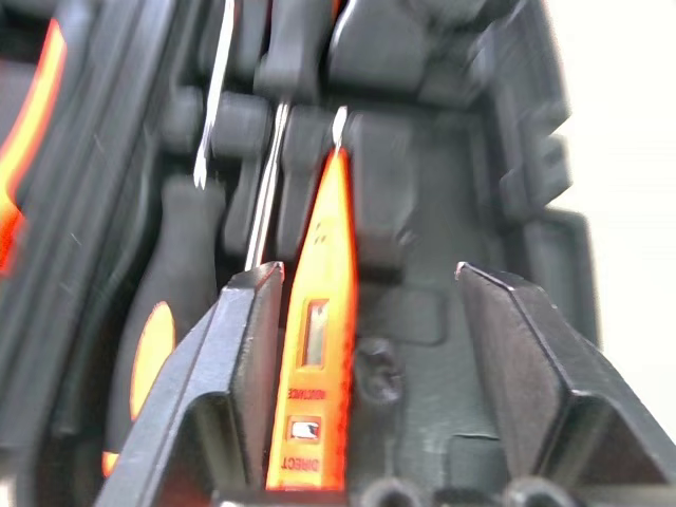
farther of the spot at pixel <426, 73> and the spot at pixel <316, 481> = The spot at pixel <426, 73>
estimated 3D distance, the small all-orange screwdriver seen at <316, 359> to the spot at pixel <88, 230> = 72 millimetres
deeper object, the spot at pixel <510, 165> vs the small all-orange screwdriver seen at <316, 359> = The spot at pixel <510, 165>
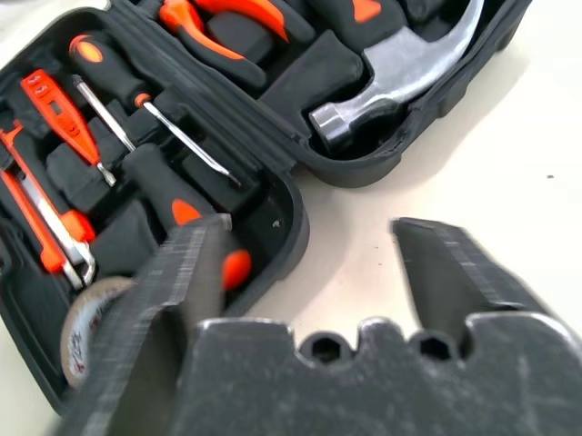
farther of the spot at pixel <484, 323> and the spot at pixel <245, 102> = The spot at pixel <245, 102>
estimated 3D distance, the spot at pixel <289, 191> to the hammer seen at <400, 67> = 76 millimetres
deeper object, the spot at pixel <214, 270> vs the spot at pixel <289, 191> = The spot at pixel <289, 191>
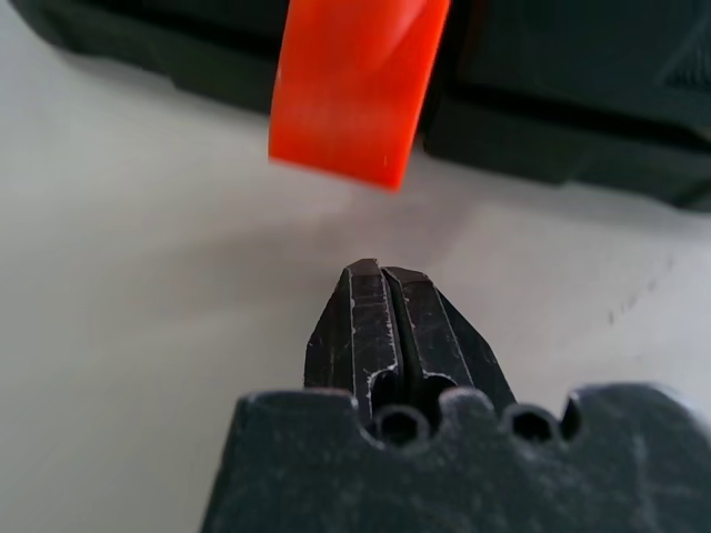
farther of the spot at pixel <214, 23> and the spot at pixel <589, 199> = The spot at pixel <589, 199>
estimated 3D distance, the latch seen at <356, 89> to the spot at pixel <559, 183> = 78 millimetres
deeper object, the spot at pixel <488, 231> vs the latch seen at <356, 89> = The spot at pixel <488, 231>
